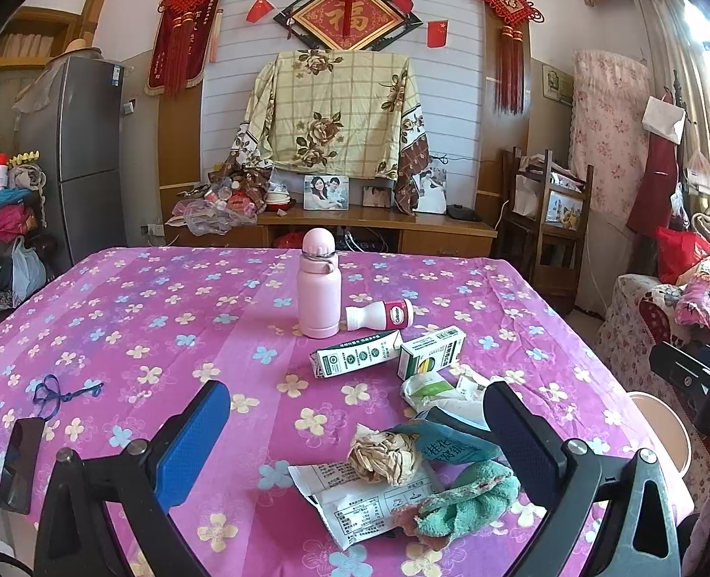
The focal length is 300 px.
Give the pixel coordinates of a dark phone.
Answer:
(18, 465)

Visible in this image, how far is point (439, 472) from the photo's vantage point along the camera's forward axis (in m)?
0.255

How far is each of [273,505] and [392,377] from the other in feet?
0.760

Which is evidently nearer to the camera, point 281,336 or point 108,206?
point 281,336

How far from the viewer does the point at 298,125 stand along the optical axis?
4.737 feet

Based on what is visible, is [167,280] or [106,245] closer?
[167,280]

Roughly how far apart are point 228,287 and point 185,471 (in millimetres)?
603

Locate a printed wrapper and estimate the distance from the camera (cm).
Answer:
[360,504], 19.4 cm

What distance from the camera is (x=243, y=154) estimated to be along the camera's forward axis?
1.394 metres

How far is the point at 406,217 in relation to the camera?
1608 millimetres

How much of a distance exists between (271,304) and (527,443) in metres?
0.533

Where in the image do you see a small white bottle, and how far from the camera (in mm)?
(380, 317), 474 mm

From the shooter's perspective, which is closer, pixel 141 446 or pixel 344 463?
pixel 141 446

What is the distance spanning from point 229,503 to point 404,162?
1531mm

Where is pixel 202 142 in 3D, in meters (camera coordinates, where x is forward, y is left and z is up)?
(1.522, 0.945, 0.918)

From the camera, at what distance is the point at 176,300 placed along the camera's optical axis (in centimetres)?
54.7

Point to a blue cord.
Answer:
(55,396)

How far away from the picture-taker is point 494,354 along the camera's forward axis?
0.442m

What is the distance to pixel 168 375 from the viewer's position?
0.352 meters

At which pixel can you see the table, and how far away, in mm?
(112, 305), 505 mm

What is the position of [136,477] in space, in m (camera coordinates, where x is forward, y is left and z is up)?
(0.047, 0.054, -0.046)

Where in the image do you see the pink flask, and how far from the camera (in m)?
(320, 285), 0.429 m

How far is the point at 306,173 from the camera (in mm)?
1584
